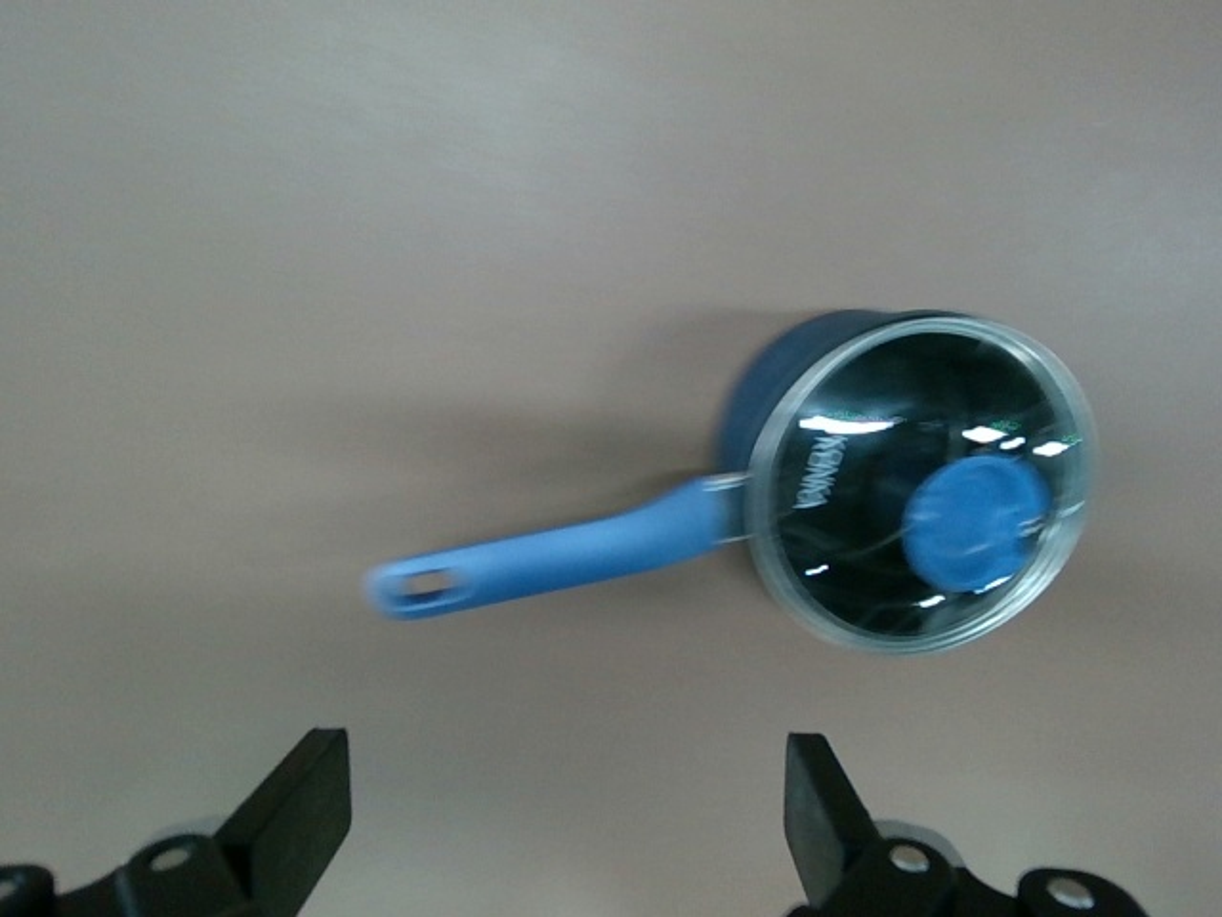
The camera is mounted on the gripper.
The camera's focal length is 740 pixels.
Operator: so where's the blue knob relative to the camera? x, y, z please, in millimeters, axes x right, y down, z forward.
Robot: 156, 21, 321
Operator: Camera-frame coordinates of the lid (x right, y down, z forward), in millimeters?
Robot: 140, -2, 338
